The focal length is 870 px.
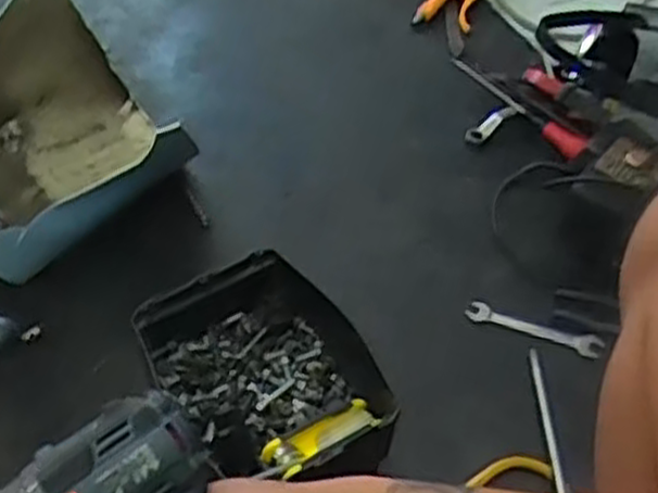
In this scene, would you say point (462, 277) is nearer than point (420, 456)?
No

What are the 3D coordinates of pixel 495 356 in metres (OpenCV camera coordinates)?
(0.183, 0.122, 0.968)

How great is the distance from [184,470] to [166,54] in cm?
88.5

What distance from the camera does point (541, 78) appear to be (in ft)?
3.812

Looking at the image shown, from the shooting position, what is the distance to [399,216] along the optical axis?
3.540 ft

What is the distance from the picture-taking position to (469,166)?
121.3 centimetres

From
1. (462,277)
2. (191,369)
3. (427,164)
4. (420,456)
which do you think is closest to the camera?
(191,369)

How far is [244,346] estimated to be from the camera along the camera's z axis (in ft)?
2.797

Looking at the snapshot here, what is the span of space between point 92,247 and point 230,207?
24.0 cm

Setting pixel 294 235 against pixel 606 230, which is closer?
pixel 606 230

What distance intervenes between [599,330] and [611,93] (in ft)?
1.287

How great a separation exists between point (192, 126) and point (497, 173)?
425mm

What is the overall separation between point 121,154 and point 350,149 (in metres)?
0.325

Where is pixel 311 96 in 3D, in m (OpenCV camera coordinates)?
(-0.027, -0.224, 1.301)

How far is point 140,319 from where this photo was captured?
794mm

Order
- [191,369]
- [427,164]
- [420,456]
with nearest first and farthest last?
1. [191,369]
2. [420,456]
3. [427,164]

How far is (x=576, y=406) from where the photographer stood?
91.8 cm

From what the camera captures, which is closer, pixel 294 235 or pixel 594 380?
pixel 594 380

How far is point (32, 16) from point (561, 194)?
2.048 feet

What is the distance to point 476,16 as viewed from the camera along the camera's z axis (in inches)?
52.56

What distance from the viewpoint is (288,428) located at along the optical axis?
799mm

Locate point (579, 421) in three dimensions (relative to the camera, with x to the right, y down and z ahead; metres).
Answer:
(0.256, 0.180, 0.906)

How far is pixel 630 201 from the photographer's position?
964 millimetres
